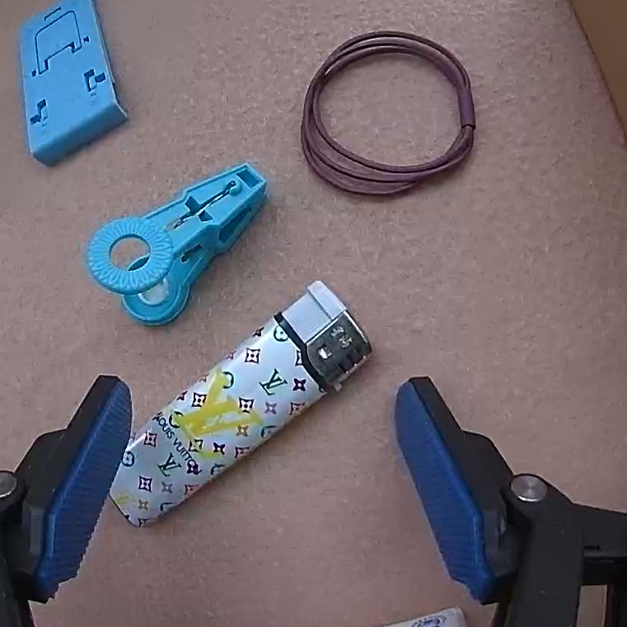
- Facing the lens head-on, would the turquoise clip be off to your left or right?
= right
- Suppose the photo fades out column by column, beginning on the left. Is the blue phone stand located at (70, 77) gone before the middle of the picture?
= yes
